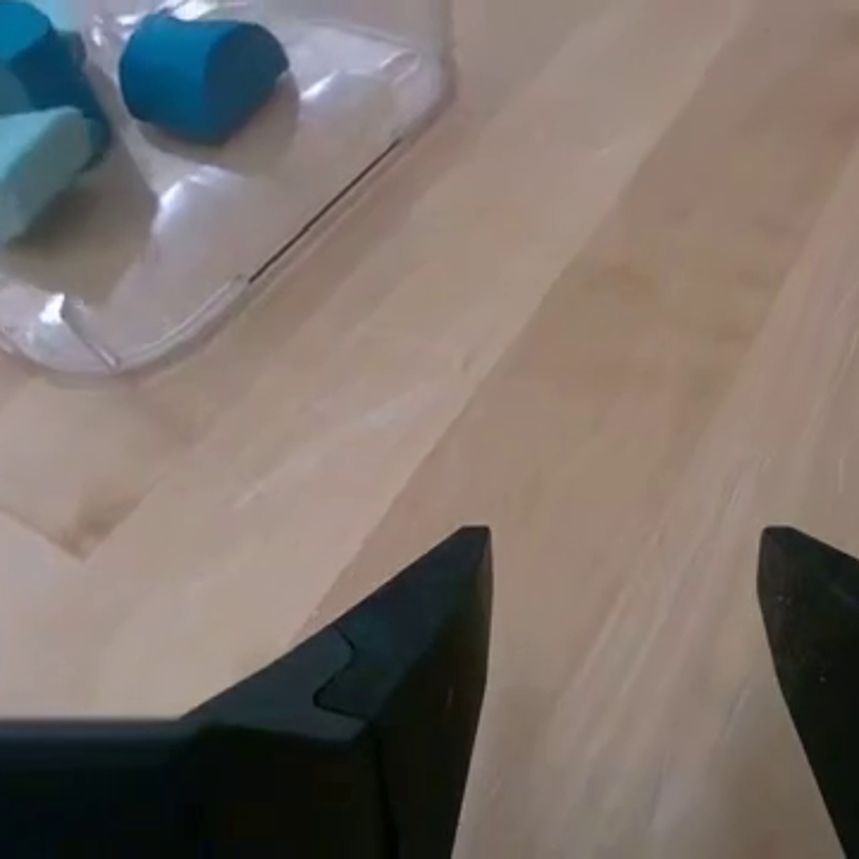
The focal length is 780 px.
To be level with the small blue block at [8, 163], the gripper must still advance 10.2 cm.
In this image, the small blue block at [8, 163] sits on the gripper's left.
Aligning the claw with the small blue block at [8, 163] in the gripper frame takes 14.2 cm to the left and 5.5 cm up.
